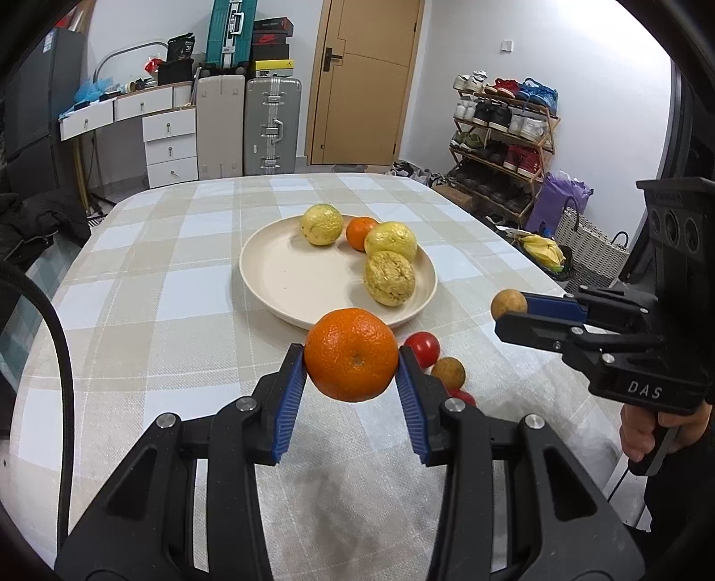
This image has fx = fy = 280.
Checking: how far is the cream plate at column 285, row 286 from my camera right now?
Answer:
29.1 centimeters
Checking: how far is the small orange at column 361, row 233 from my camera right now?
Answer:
35.0 centimeters
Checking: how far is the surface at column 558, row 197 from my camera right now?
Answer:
113.7 centimeters
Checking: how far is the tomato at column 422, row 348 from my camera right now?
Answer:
21.5 centimeters
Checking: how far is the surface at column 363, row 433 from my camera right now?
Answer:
17.6 centimeters
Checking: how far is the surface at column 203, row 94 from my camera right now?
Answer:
144.4 centimeters
